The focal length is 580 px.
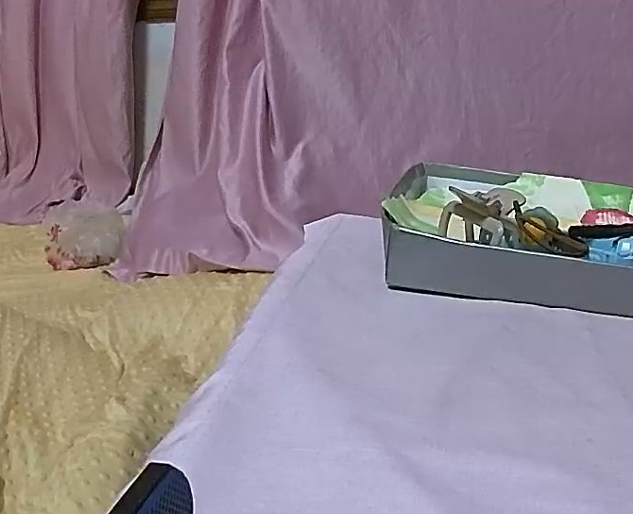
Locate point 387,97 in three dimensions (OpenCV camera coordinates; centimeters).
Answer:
(12.7, -30.3, 107.4)

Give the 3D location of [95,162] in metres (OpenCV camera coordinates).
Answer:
(-0.596, -0.256, 1.466)

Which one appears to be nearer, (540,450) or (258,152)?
(540,450)

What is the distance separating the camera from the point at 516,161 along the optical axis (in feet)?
3.515

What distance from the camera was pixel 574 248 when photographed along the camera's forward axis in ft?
1.084

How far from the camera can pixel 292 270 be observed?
0.353 m

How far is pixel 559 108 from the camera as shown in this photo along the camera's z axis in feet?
3.407

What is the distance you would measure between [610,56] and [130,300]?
988mm

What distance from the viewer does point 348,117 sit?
107.3 centimetres

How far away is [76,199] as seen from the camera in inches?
57.73

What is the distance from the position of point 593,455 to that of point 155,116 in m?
1.400

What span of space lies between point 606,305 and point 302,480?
0.217 meters

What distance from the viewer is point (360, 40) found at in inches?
41.57

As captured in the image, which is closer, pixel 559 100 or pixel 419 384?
pixel 419 384

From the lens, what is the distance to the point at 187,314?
2.752 ft

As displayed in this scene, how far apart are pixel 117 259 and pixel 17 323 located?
34.0cm

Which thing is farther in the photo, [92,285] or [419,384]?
[92,285]

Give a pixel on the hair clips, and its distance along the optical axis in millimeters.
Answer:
(491, 219), 348 millimeters
